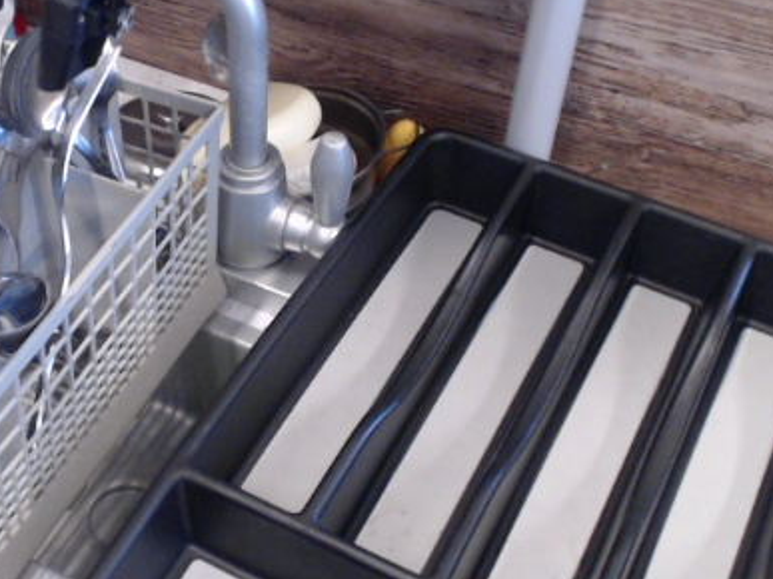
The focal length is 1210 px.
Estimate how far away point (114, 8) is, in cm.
45.2
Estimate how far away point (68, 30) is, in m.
0.455
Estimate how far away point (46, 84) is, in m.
0.488
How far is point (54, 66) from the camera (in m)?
0.476
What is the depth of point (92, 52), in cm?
49.3
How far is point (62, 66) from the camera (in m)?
0.473
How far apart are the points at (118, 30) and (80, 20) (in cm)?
1.5
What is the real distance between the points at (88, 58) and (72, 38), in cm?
3.7
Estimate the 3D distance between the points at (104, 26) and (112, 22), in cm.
0.5
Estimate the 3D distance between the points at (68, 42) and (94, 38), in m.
0.029
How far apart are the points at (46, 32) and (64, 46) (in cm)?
0.9
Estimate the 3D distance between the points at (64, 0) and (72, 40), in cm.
1.7
